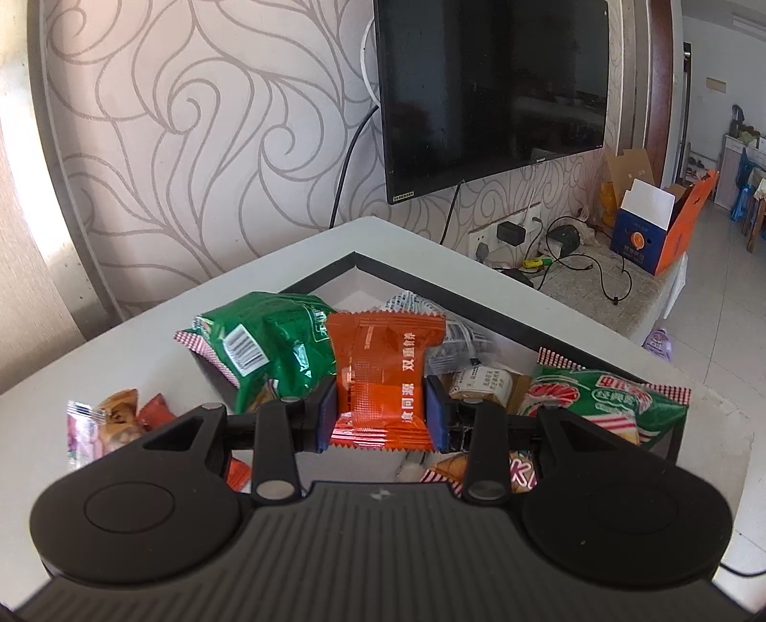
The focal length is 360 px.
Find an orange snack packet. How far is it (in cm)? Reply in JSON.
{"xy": [378, 348], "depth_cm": 14.9}
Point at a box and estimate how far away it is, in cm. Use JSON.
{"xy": [652, 232], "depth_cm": 91.3}
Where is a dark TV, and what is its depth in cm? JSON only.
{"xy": [488, 87], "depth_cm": 55.8}
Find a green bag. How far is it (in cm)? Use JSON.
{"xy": [272, 338], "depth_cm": 19.2}
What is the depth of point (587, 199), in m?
1.220
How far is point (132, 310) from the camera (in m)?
0.446
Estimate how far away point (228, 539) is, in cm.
4.5
